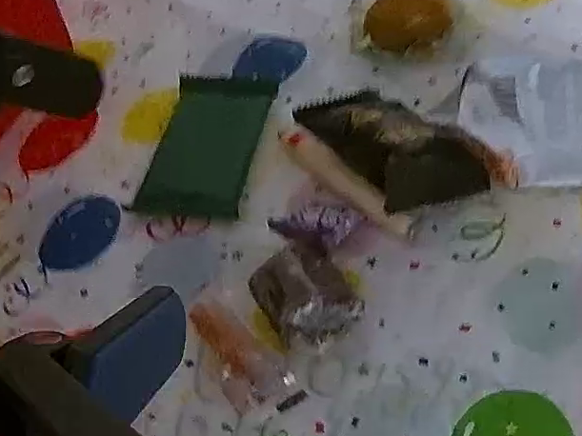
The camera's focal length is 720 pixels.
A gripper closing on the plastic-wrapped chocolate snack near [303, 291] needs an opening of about 3.2 centimetres.
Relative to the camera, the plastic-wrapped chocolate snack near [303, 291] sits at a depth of 24.9 centimetres.
